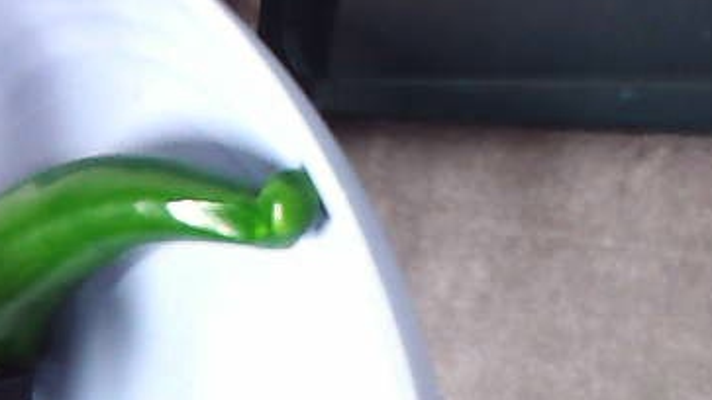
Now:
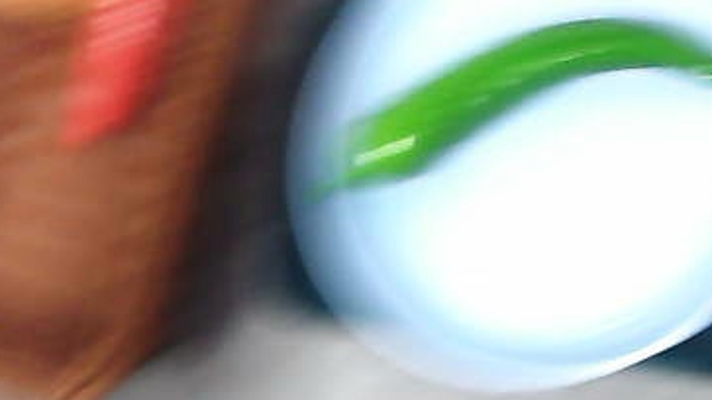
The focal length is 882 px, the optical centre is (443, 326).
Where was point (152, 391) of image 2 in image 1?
hidden
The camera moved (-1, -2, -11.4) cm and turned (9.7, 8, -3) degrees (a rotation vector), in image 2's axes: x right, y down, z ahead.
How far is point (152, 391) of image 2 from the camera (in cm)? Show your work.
In image 1: hidden, so can't triangulate
Estimated depth ≈ 42.6 cm
